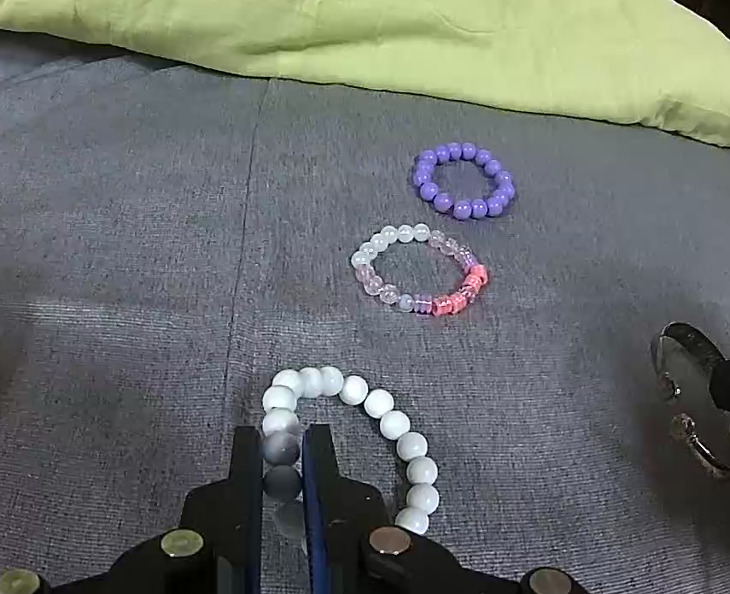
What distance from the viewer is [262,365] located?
0.178 meters

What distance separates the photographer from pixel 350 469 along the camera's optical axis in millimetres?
156

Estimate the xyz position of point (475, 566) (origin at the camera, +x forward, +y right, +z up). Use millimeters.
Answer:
(138, 35, -78)

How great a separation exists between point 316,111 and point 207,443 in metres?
0.221

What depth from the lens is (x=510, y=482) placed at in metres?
0.159

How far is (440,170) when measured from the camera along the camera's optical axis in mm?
275

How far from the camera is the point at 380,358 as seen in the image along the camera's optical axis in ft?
0.614

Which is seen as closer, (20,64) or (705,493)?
(705,493)

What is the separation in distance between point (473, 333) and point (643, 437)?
0.264 feet

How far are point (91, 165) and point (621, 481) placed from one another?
0.923 feet

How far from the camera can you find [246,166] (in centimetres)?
25.7

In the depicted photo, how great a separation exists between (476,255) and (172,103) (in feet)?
0.670

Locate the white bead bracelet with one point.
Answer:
[359, 438]

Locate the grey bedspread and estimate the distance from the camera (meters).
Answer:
[102, 232], 0.210 meters

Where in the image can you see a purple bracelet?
[461,181]

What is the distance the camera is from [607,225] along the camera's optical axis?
27.0cm

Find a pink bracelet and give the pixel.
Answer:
(419,271)

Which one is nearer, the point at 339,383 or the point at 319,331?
the point at 339,383

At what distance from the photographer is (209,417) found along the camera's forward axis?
0.527ft

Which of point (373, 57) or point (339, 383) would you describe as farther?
point (373, 57)

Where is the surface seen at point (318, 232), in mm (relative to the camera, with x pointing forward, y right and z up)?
(229, -20, 29)
